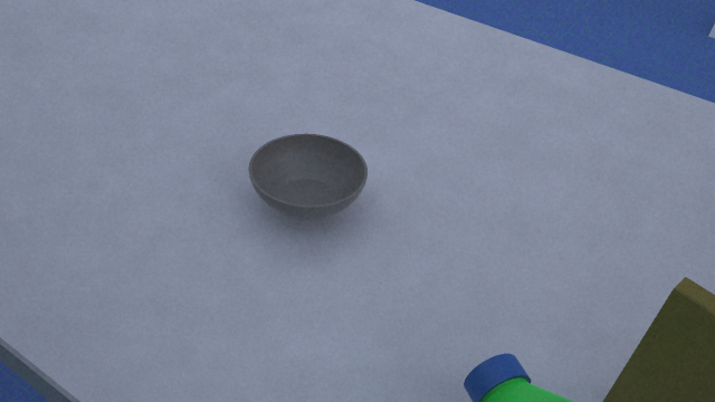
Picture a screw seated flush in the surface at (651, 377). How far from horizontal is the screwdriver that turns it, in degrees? 0
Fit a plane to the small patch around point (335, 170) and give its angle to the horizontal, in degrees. 48
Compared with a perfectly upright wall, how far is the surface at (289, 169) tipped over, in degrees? 45
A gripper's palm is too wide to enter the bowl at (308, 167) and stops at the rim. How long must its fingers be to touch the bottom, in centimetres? 2.7
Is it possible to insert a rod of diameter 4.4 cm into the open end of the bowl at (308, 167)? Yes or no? yes
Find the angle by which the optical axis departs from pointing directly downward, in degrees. 49
